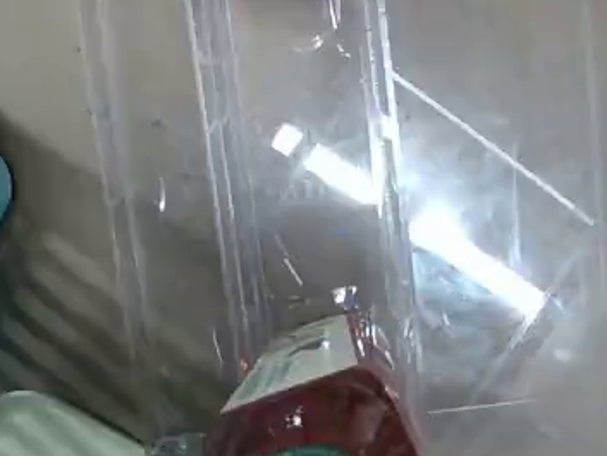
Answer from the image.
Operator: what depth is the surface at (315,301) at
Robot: Approx. 0.39 metres.
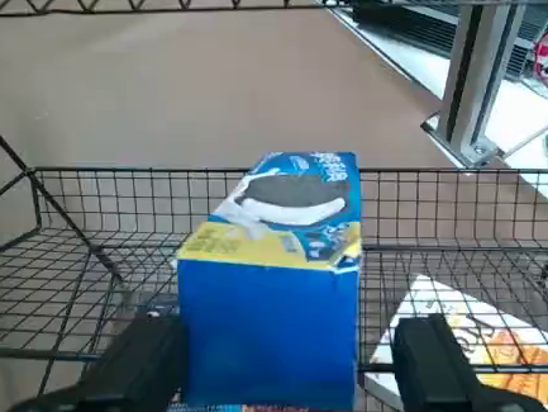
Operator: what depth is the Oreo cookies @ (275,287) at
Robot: Approx. 0.15 metres.
